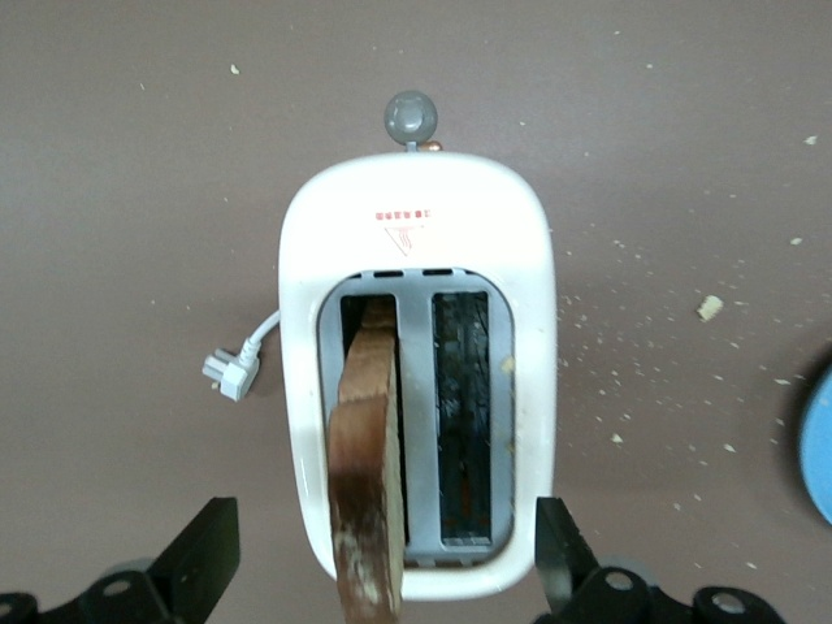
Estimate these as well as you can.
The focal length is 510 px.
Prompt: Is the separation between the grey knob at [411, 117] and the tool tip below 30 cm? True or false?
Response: True.

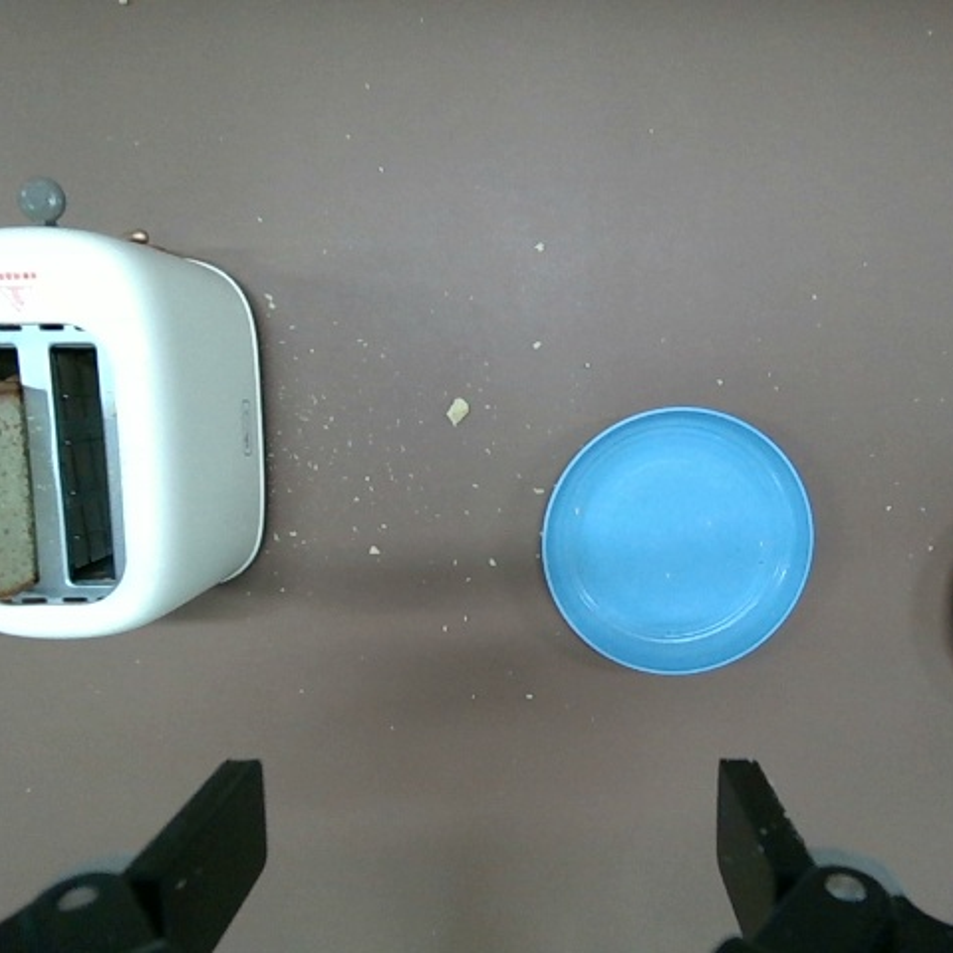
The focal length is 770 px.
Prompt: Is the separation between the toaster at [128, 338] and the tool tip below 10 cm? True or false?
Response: False.

